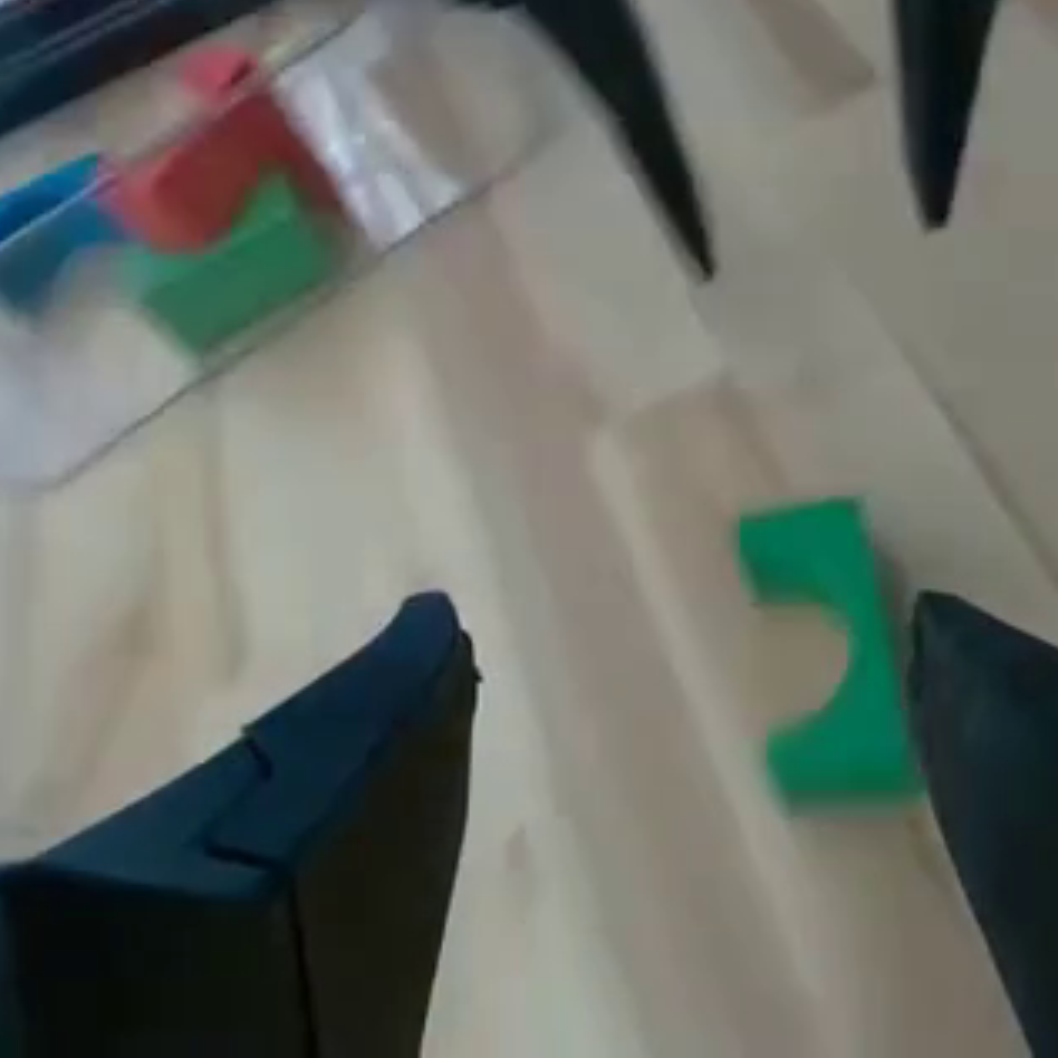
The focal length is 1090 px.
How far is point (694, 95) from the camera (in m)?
0.368
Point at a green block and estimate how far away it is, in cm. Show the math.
Position in the image: (212, 292)
Opposite edges: (148, 313), (318, 219)
Size in the image = √((318 - 148)² + (313 - 219)²) = 194 px
True size ≈ 6.3 cm
Distance = focal length × true size / size in the image = 1090 × 6.3 / 194 = 35.4 cm
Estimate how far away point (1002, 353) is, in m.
0.282
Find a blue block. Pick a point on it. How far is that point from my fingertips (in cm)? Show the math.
Where the fingertips would meet: pixel (690, 656), depth ≈ 11.0 cm
Blue block: pixel (25, 269), depth ≈ 40.8 cm
Forward = object depth - fingertip depth = 40.8 - 11.0 = 29.8 cm
Right of the fingertips ≈ -22.4 cm
Down from the fingertips ≈ -9.4 cm
Total distance = √(forward² + right² + down²) = √(29.8² + (-22.4)² + (-9.4)²) = 38.4 cm
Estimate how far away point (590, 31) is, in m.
0.196
